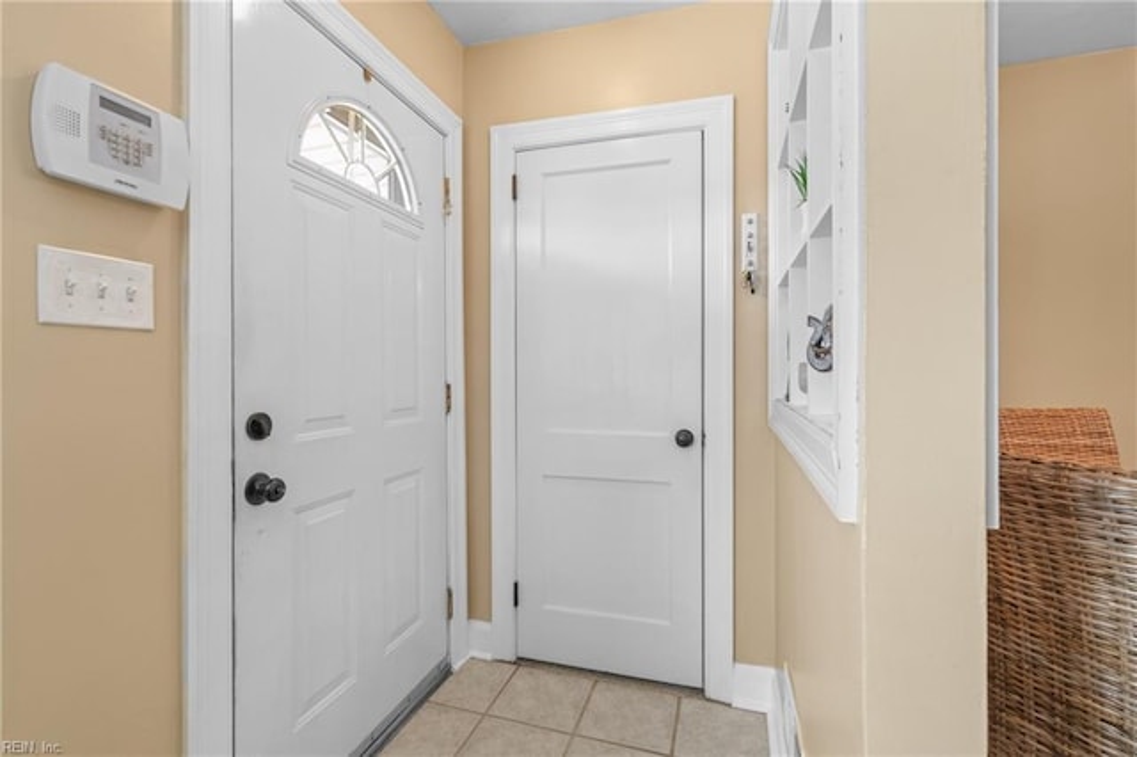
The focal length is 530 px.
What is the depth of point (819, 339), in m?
1.057
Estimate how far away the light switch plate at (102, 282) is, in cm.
93.6
